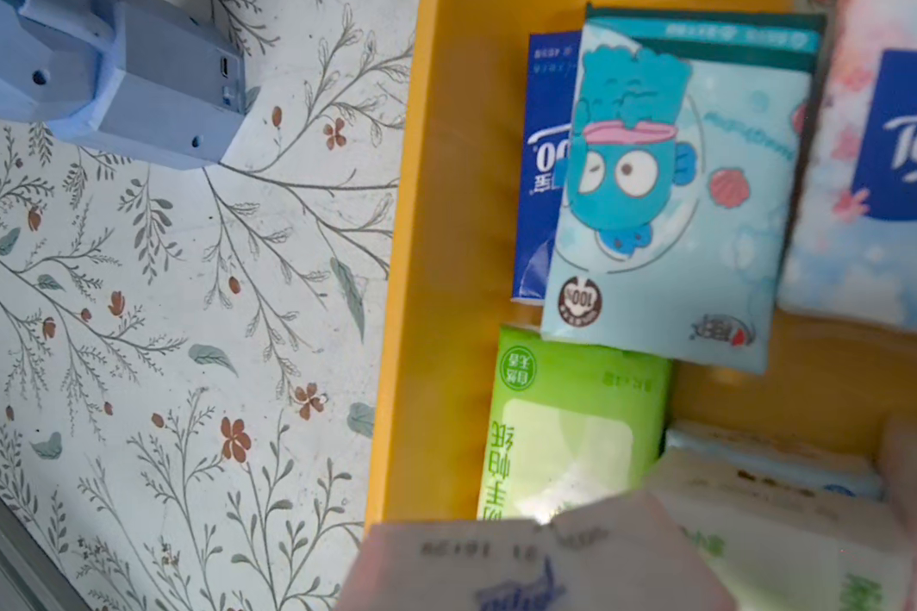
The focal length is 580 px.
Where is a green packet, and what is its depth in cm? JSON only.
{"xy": [577, 415], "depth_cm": 16.1}
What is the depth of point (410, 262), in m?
0.14
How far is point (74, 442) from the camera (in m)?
0.30
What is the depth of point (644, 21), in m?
0.13
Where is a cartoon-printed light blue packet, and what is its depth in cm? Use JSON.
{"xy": [692, 92], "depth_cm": 12.6}
